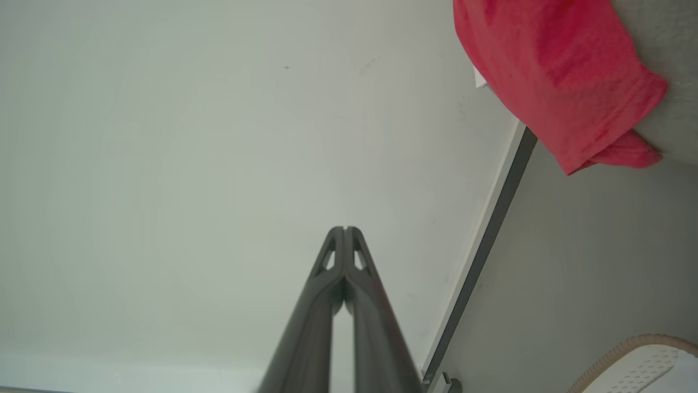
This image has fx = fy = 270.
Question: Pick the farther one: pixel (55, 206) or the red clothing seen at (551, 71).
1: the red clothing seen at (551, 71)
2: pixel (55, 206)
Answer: 2

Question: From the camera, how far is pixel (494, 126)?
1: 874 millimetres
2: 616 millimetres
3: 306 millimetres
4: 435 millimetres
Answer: 2

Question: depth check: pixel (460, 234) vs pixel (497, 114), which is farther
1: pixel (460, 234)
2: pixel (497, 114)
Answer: 1

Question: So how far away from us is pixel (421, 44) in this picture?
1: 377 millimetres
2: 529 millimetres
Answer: 2

